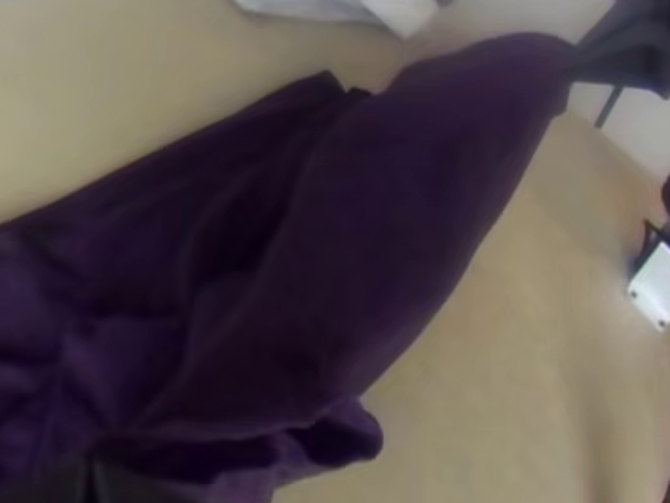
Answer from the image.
point (50,192) depth from viewpoint (centimetres): 41.4
point (634,486) depth from viewpoint (centimetres): 42.1
point (0,386) depth from viewpoint (centimetres): 27.2
point (67,128) depth from viewpoint (centimetres): 47.0
